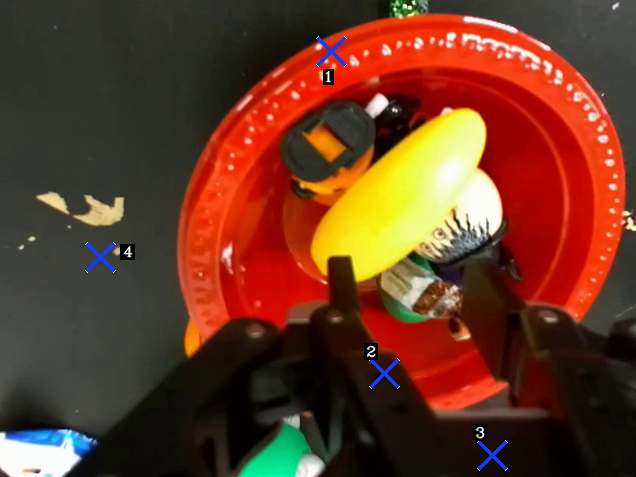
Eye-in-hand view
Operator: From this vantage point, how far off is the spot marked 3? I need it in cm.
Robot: 8.7 cm
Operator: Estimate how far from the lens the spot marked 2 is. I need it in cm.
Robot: 9.8 cm
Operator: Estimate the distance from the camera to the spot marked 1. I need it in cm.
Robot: 16.7 cm
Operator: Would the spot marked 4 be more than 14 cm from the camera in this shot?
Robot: Yep
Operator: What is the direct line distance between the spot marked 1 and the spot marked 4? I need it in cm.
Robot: 17.2 cm
